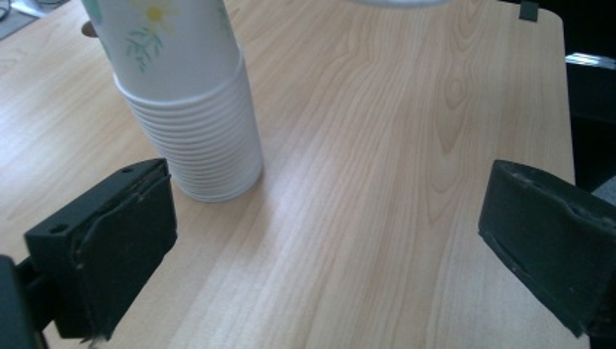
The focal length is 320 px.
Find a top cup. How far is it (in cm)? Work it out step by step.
Pixel: (167, 39)
Edges: (105, 50), (237, 50)
Size in pixels = 237 - 105 = 132 px
Real size ≈ 6.2 cm
Depth = focal length * real size / size in pixels = 320 * 6.2 / 132 = 15.0 cm
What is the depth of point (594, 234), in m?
0.058
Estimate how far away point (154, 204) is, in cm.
8.0
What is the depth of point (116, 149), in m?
0.270
